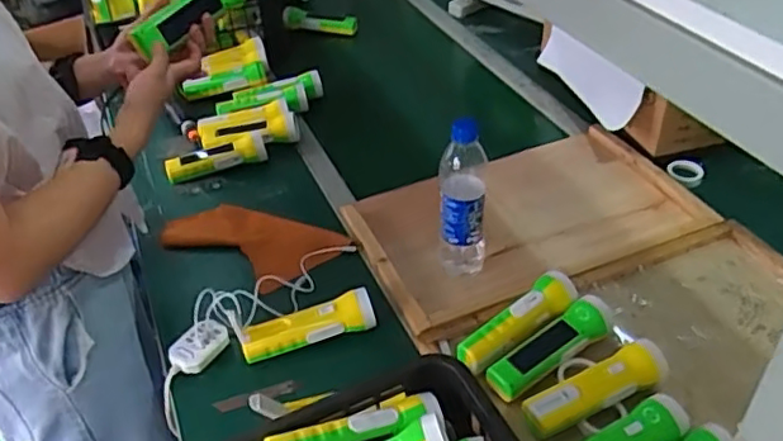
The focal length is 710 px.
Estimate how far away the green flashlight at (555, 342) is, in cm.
83.8
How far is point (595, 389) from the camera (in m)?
0.76
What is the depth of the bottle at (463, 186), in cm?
92.2
